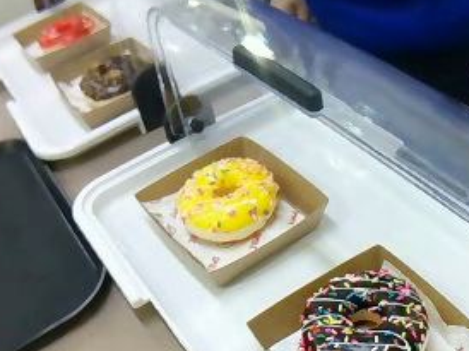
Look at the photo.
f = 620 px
Operator: Which direction word would mislead someone about where the sprinkled chocolate donut @ <363, 322> is relative to the yellow donut @ <230, 197>, left or right?
Robot: left
Operator: Scanning the photo from top to bottom, which of the yellow donut @ <230, 197> or the sprinkled chocolate donut @ <363, 322> would you reach last?
Robot: the sprinkled chocolate donut
Operator: To slide the yellow donut @ <230, 197> away from the sprinkled chocolate donut @ <363, 322>, which way do I push it, right or left, from the camera's view?
Robot: left
